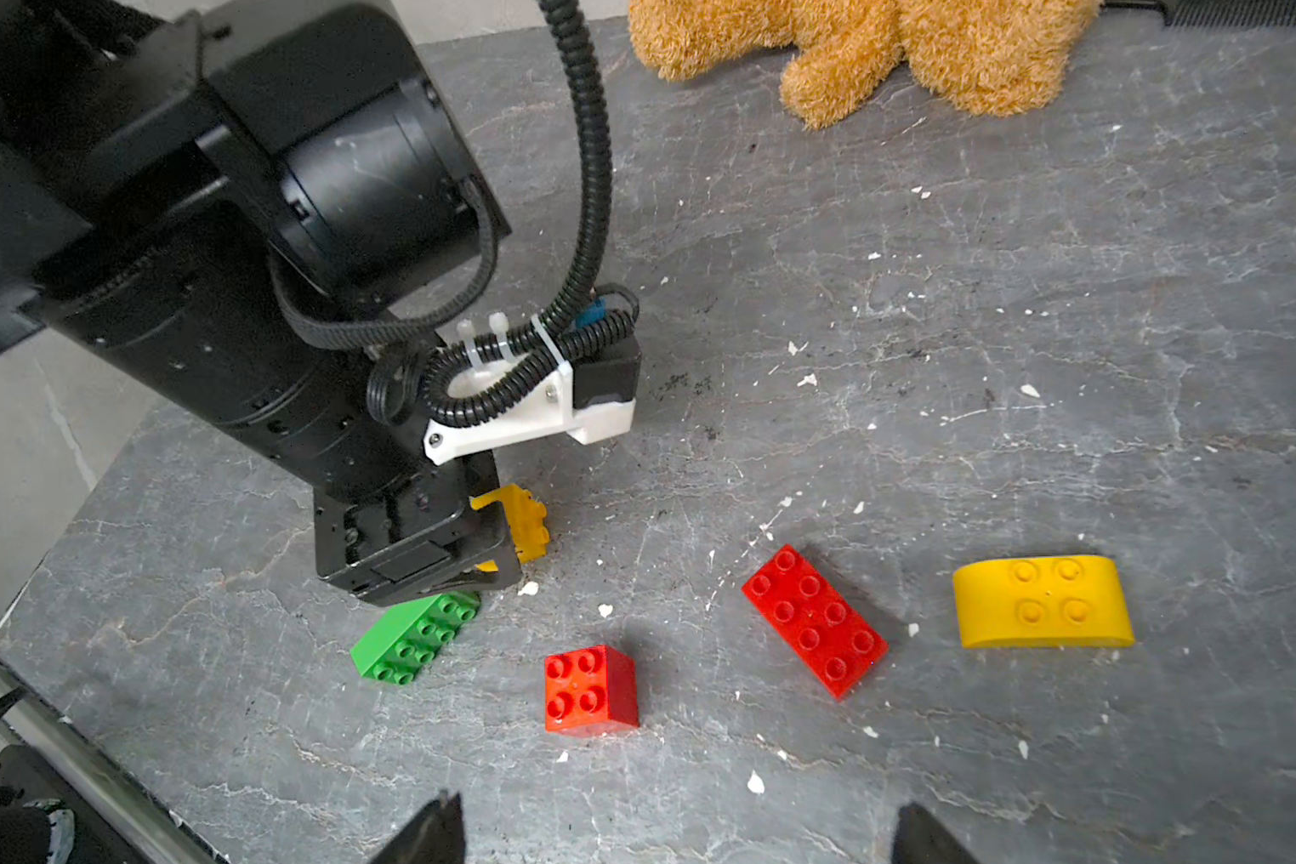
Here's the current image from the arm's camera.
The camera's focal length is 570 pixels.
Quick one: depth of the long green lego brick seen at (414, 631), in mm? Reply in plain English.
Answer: The estimated depth of the long green lego brick seen at (414, 631) from the camera is 316mm.
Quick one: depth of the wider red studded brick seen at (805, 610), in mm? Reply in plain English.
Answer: The estimated depth of the wider red studded brick seen at (805, 610) from the camera is 265mm.
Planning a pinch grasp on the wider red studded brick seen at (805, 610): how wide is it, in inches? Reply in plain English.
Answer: The width of the wider red studded brick seen at (805, 610) is 1.2in.
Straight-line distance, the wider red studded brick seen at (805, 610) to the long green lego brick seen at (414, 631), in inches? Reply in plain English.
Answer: From the wider red studded brick seen at (805, 610) to the long green lego brick seen at (414, 631) it is 8.3in.
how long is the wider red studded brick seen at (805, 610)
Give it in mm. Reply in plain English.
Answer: Along its longest axis, the wider red studded brick seen at (805, 610) measures 63mm.
